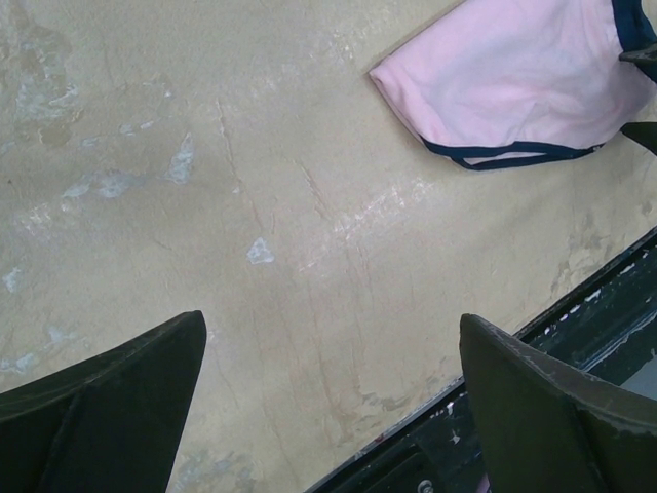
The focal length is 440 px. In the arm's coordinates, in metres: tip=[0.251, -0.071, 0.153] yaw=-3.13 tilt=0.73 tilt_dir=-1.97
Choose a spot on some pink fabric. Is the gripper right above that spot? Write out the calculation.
Pink fabric: pixel (511, 74)
Going straight down, the gripper lands at: (262, 246)
Offset right in the picture ≈ 0.181 m
Offset up in the picture ≈ 0.118 m
Picture right, in the arm's axes = (cos(yaw), sin(yaw)) = (cos(-3.13), sin(-3.13)) = (-1.000, -0.012)
Picture up, in the arm's axes = (-sin(yaw), cos(yaw)) = (0.012, -1.000)
Move = offset right · picture right + offset up · picture up = 0.181 · (-1.000, -0.012) + 0.118 · (0.012, -1.000) = (-0.180, -0.120) m
Target = tip + move = (0.251, -0.071) + (-0.180, -0.120) = (0.071, -0.191) m
Distance to move = √((-0.180)² + (-0.120)²) = 0.216 m
Lined up (within 0.02 m)? 0.216 ≥ 0.02, so no
